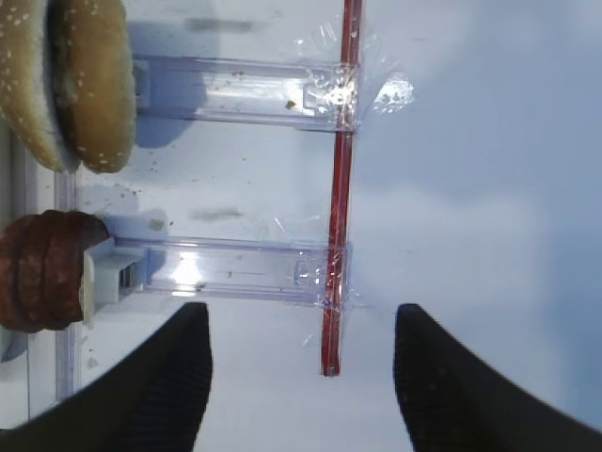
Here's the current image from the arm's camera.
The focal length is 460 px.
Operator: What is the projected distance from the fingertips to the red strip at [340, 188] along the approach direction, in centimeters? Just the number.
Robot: 16.5
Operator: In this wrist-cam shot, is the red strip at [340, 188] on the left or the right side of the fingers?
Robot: right
